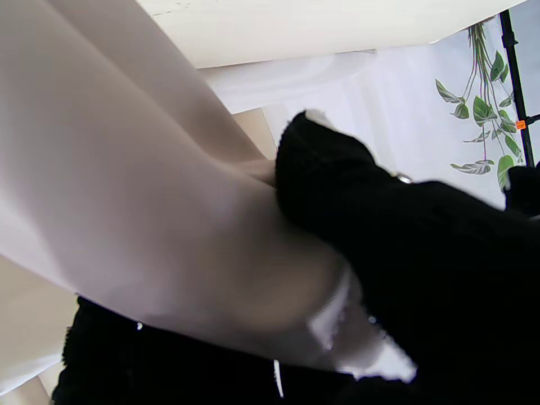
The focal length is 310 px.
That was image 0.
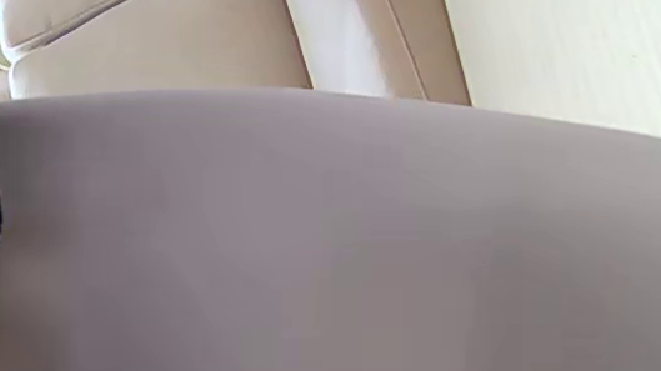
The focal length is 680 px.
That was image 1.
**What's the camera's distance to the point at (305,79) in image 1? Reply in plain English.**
The point at (305,79) in image 1 sits 50.6 cm from the camera.

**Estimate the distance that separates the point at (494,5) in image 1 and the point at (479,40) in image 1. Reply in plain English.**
The real-world distance between the point at (494,5) in image 1 and the point at (479,40) in image 1 is approximately 2.8 cm.

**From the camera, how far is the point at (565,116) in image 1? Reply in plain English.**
The point at (565,116) in image 1 appears at a camera distance of 41.8 cm.

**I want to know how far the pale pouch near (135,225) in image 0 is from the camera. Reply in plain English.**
The distance between the lens and the pale pouch near (135,225) in image 0 is 6.8 cm.

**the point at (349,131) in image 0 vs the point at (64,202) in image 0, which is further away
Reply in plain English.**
Seen from the camera, of the point at (349,131) in image 0 and the point at (64,202) in image 0 the further one is the point at (349,131) in image 0.

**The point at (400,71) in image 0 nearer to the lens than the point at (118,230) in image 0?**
No

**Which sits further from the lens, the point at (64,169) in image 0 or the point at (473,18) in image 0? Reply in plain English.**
Between the point at (473,18) in image 0 and the point at (64,169) in image 0, the object deeper in the scene is the point at (473,18) in image 0.

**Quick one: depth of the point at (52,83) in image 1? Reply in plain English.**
The picture puts the point at (52,83) in image 1 at a depth of 46.2 cm.

